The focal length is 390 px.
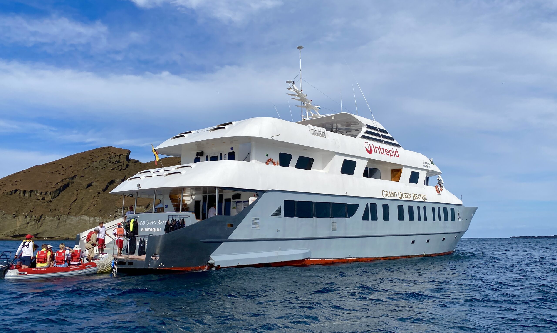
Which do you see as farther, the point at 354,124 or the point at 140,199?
the point at 140,199

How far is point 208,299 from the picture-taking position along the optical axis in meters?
8.80

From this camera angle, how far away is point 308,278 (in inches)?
459

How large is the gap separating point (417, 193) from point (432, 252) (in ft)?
11.2

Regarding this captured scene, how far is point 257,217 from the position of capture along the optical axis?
1255 cm

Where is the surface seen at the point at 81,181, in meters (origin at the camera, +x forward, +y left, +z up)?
(76.75, 39.28, -3.06)

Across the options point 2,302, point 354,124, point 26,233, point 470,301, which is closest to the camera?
point 2,302

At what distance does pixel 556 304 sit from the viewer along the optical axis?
9.94 m

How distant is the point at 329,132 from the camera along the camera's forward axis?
15727 mm

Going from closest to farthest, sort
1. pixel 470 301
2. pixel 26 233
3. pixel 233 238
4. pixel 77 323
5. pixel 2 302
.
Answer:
pixel 77 323
pixel 2 302
pixel 470 301
pixel 233 238
pixel 26 233

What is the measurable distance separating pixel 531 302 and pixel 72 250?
1374 cm

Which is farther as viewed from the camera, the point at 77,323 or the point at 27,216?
the point at 27,216

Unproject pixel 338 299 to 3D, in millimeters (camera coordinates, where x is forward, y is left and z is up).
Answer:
(9500, -1483, -3269)

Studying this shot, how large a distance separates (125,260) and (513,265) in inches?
715

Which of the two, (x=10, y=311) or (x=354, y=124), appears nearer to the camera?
(x=10, y=311)

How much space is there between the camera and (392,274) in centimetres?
1353

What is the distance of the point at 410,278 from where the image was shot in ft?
42.8

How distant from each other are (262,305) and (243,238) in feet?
12.8

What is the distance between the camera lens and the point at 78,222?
69.2m

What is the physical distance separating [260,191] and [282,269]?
2649mm

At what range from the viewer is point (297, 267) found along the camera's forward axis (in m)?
13.2

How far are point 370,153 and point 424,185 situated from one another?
5142 millimetres

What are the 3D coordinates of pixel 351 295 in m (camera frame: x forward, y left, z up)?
(10.02, -1.90, -3.34)
